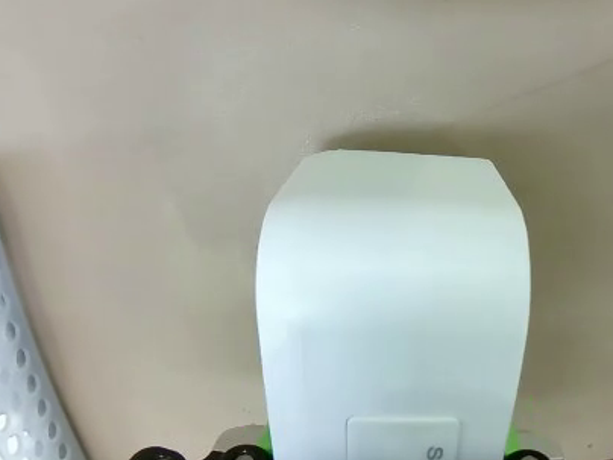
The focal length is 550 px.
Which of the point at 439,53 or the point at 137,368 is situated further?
the point at 137,368

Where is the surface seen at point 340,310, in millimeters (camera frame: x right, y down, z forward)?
(5, 13, 87)

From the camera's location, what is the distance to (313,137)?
0.15m

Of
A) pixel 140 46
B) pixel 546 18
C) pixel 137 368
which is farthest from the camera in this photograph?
pixel 137 368

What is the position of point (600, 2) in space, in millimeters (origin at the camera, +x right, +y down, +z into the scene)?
(75, -59, 120)

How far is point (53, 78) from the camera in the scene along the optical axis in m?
0.17

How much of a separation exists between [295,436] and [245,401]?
0.347ft

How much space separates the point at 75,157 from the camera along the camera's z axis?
0.579ft

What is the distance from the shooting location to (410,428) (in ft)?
0.30

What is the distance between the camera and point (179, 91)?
159 millimetres

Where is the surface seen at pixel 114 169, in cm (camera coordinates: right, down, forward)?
(-6.3, -2.0, 17.4)

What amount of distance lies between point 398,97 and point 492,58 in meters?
0.03

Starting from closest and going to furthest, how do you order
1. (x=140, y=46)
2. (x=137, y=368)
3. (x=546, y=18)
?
(x=546, y=18) < (x=140, y=46) < (x=137, y=368)

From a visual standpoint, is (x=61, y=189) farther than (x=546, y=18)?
Yes

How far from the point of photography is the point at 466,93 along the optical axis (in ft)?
0.46

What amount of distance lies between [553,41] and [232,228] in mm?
108

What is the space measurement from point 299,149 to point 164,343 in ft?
0.30

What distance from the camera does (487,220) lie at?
0.285ft

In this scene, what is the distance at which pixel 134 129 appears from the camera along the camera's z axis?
0.547 ft

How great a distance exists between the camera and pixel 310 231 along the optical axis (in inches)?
3.46

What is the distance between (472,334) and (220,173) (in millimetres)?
101

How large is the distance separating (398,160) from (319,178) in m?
0.02

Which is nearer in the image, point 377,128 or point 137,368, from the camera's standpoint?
point 377,128
